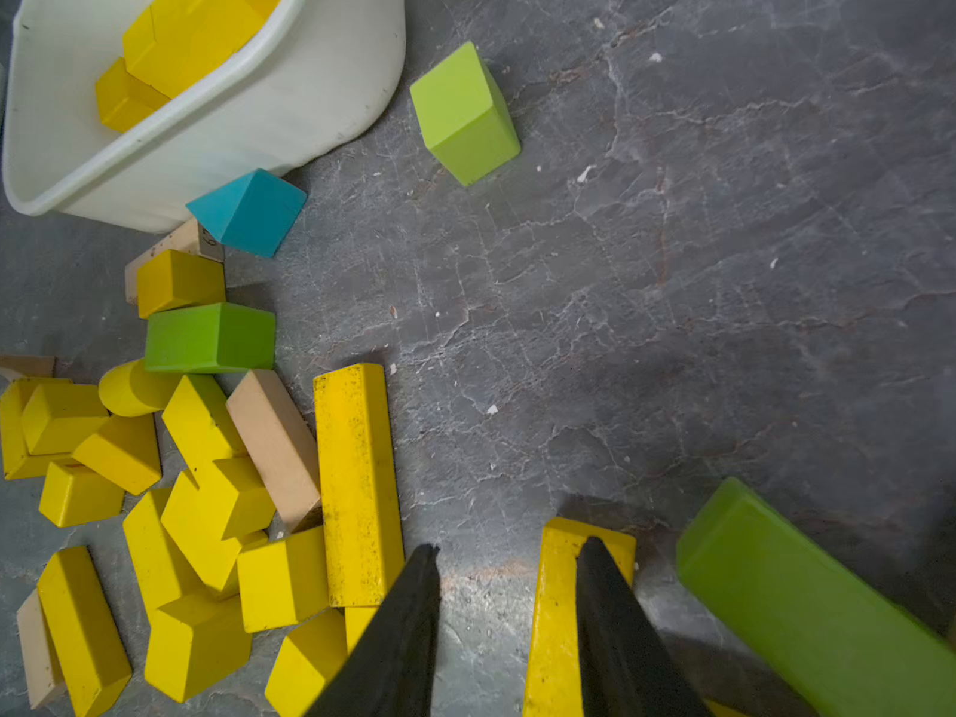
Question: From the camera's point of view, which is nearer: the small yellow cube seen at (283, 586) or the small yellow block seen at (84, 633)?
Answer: small yellow cube

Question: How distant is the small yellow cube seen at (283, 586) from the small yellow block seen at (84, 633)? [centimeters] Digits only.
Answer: 18.6

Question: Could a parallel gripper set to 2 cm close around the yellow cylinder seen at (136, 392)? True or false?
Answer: False

